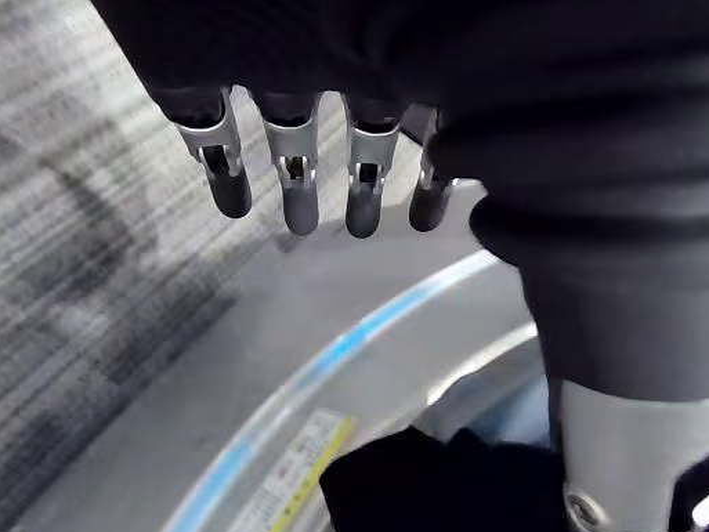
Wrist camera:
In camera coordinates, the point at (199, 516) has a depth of 158 mm.
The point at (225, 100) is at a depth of 124 mm.
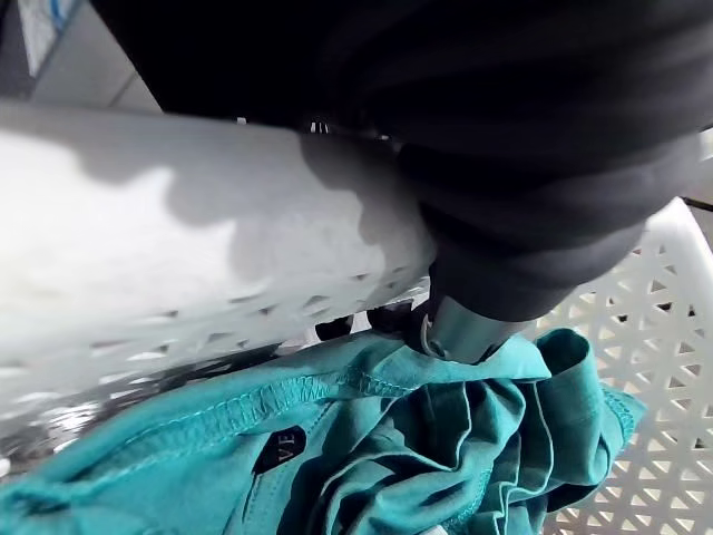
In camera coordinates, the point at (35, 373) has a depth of 61 mm.
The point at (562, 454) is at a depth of 138 mm.
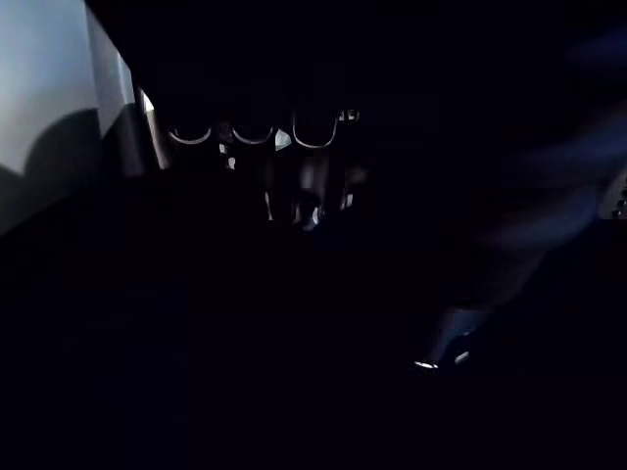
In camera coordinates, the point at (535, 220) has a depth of 84 mm.
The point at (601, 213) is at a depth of 82 mm.
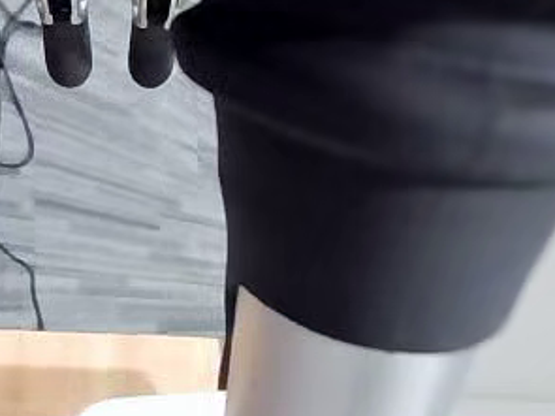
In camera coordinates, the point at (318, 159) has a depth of 69 mm.
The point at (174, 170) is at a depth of 1330 mm.
